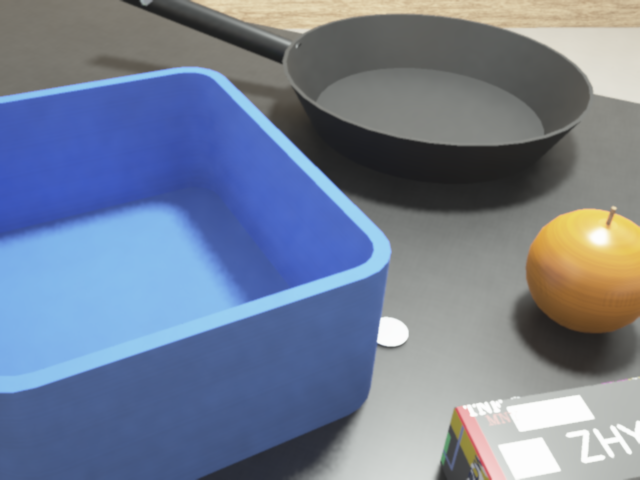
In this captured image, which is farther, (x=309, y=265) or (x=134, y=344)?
(x=309, y=265)

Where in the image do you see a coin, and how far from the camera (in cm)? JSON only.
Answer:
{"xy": [392, 333], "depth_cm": 38.8}

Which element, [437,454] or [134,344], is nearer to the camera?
[134,344]

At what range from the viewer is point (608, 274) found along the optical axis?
1.180 feet

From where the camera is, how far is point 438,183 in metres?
0.515

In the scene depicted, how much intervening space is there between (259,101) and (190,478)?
363 millimetres

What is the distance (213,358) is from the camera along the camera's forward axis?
0.274 m

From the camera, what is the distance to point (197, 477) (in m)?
0.312

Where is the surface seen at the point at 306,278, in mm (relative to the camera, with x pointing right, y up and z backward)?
(-7, -21, -388)

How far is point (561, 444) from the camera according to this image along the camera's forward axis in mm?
290

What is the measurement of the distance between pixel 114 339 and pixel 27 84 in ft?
1.059

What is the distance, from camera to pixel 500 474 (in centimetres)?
27.7

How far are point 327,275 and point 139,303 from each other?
0.355 feet

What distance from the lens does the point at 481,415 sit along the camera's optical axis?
0.299 m

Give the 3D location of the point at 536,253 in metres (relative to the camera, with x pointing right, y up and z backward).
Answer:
(0.116, -0.007, -0.386)

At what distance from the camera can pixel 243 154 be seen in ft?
1.383

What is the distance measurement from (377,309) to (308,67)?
0.336 meters

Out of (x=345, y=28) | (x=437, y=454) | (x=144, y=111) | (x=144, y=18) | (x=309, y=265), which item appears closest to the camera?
(x=437, y=454)
